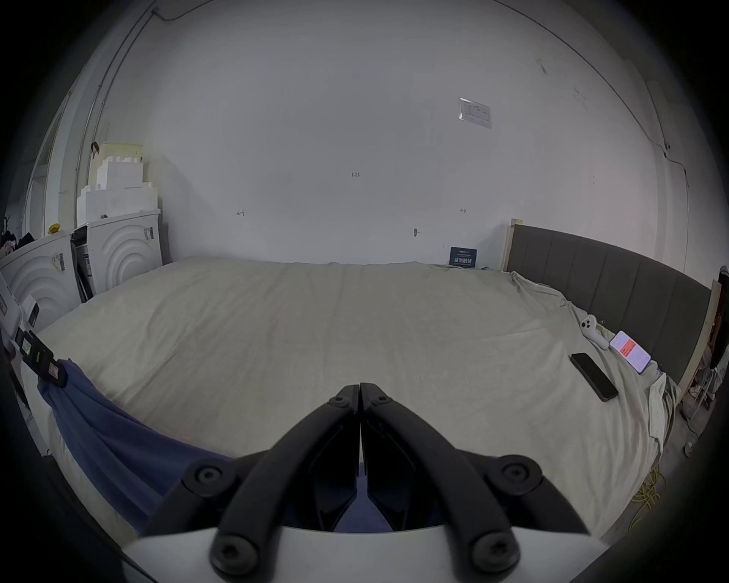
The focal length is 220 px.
whats closer to the camera the surface at (347, 148) or the surface at (200, 326)
The surface at (200, 326), by the look of it.
Which is nearer to the camera, would you say: the surface at (342, 233) or the surface at (477, 338)?
The surface at (477, 338) is nearer.
Which one is more in the foreground, the surface at (400, 366) or the surface at (474, 339)?
The closer one is the surface at (400, 366).
Distance of the surface at (364, 292) from the lens? Give it in inches.
It's roughly 26.8 in from the lens.
How far apart are the surface at (364, 292) and the surface at (474, 339) in real space, point to point? Give it in inches.
About 14.2 in.
